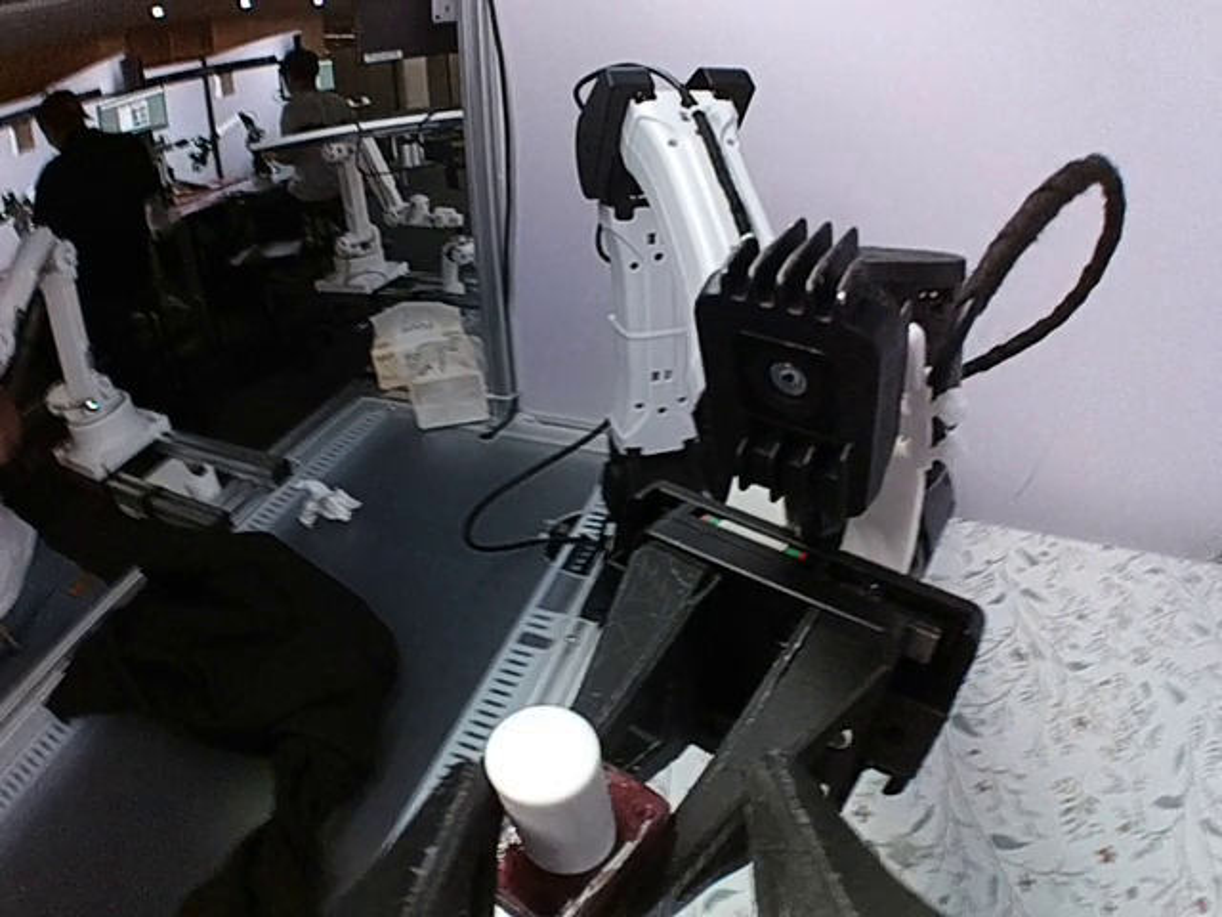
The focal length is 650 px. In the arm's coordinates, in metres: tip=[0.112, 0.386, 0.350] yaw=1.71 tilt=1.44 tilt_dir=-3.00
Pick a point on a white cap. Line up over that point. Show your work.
White cap: at (545, 753)
Where the gripper would land: (621, 812)
Gap right in the image ≈ -0.011 m
Gap up in the image ≈ -0.005 m, ignoring height (the point only appears above the landing spot because of the viewpoint)
Image right, in the arm's axes = (cos(yaw), sin(yaw)) = (cos(1.71), sin(1.71)) = (-0.139, 0.990)
Image up, in the arm's axes = (-sin(yaw), cos(yaw)) = (-0.990, -0.139)
Move = gap right × image right + gap up × image up = -0.011 × (-0.139, 0.990) + (-0.005) × (-0.990, -0.139) = (0.006, -0.010) m
Goal = tip + move = (0.112, 0.386) + (0.006, -0.010) = (0.118, 0.376) m
Length of the move = √(0.006² + (-0.010)²) = 0.012 m
Lined up before the move (within 0.02 m)? 0.012 < 0.02, so yes
